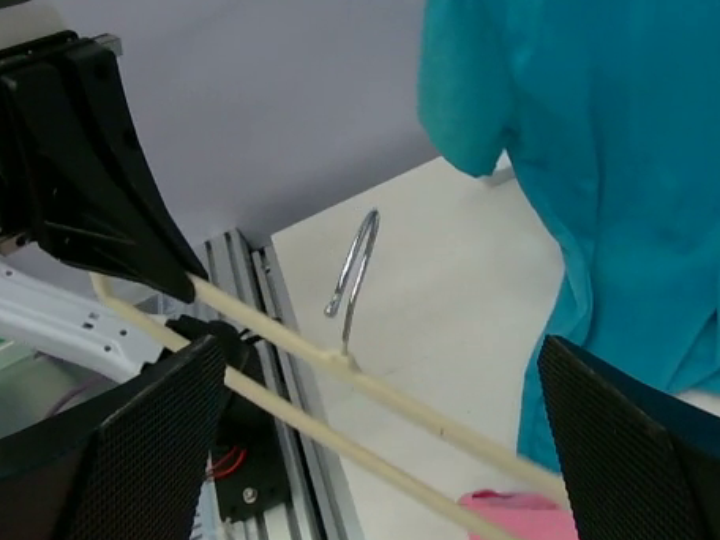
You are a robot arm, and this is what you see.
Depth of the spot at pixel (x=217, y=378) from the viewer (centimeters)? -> 14 cm.
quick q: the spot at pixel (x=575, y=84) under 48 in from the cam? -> yes
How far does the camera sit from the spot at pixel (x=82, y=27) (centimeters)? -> Roughly 64 cm from the viewpoint.
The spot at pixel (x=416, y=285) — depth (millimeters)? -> Depth: 695 mm.
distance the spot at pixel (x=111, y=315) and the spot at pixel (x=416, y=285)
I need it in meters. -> Looks like 0.32 m.
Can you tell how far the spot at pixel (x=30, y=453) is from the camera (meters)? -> Somewhere near 0.08 m.
